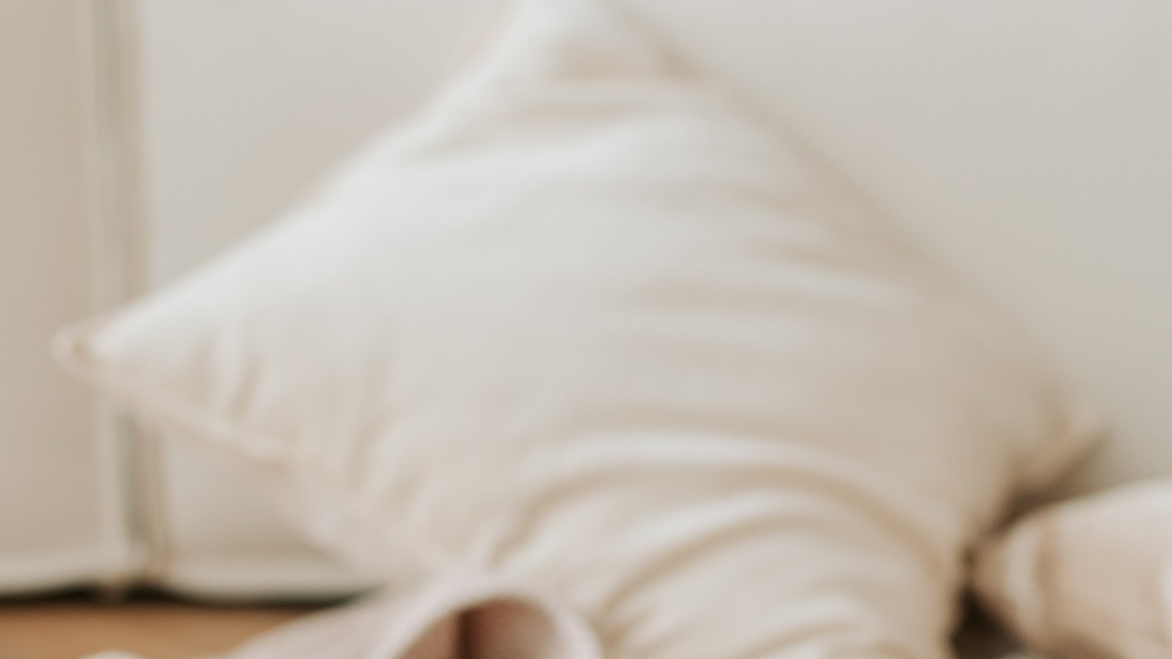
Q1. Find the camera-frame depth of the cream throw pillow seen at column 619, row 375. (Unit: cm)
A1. 113.8 cm.

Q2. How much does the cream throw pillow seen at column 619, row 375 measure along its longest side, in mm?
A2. 395 mm.

